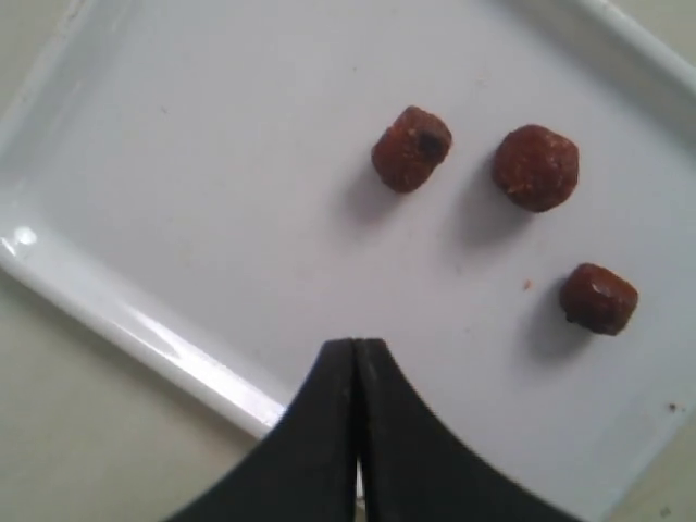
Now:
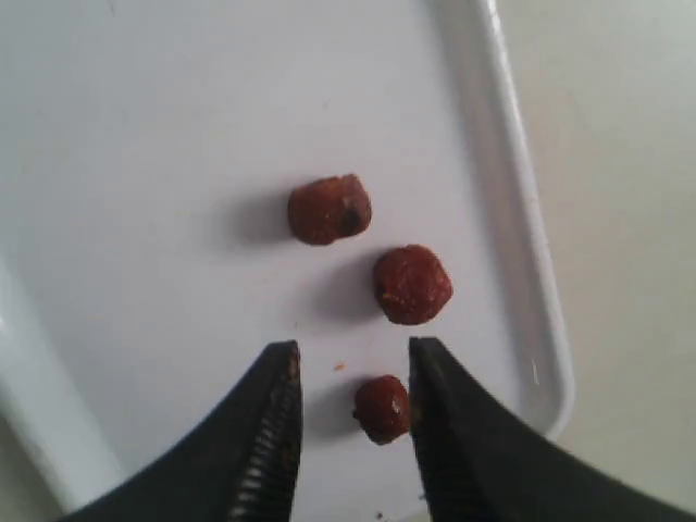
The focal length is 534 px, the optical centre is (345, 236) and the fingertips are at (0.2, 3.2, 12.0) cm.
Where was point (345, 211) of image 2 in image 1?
[418, 141]
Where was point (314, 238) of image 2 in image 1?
[410, 182]
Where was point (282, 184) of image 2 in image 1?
[362, 152]
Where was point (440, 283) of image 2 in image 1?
[555, 146]
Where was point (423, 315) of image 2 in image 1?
[560, 187]
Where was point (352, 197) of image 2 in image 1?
[416, 125]
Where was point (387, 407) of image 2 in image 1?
[591, 294]
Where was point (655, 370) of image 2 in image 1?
out of view
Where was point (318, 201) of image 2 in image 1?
[390, 148]
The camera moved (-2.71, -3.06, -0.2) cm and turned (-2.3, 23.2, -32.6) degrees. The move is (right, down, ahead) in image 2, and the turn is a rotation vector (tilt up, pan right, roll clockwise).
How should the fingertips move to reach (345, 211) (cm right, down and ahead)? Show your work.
Match in image 1: (418, 141)
Lens distortion: small
With the camera's turn undone = (418, 141) rotated by (2.3, -23.2, 32.6) degrees = (257, 113)
Disparity in y = 113 - 211 = -98 px
Pixels from centre = 113 - 236 = -123 px
Depth = (focal length * move down - pixels from centre * move ahead) / disparity = (534 * (-3.06) - (-123) * (-0.2)) / (-98) = (-1634.04 - 24.6) / (-98) = -1658.64 / (-98) = 16.9 cm
Right of the camera = (x - centre x) * depth / focal length = (345 - 345) * 16.9 / 534 = 0.0 cm
Down from the camera = (y - centre y) * depth / focal length = (211 - 236) * 16.9 / 534 = -0.8 cm
From the fingertips = (right, down, depth) - fingertips = (0.0, -0.8, 16.9) - (0.2, 3.2, 12.0) = (-0.2, -4.0, 4.9) cm
Between the fingers? no
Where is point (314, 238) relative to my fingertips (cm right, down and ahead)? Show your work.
Match in image 1: (410, 182)
Lens distortion: small
With the camera's turn undone = (410, 182) rotated by (2.3, -23.2, 32.6) degrees = (227, 143)
Disparity in y = 143 - 238 = -95 px
Pixels from centre = 143 - 236 = -93 px
Depth = (focal length * move down - pixels from centre * move ahead) / disparity = (534 * (-3.06) - (-93) * (-0.2)) / (-95) = (-1634.04 - 18.6) / (-95) = -1652.64 / (-95) = 17.4 cm
Right of the camera = (x - centre x) * depth / focal length = (314 - 345) * 17.4 / 534 = -1.0 cm
Down from the camera = (y - centre y) * depth / focal length = (238 - 236) * 17.4 / 534 = 0.1 cm
From the fingertips = (right, down, depth) - fingertips = (-1.0, 0.1, 17.4) - (0.2, 3.2, 12.0) = (-1.2, -3.1, 5.4) cm
Between the fingers? no
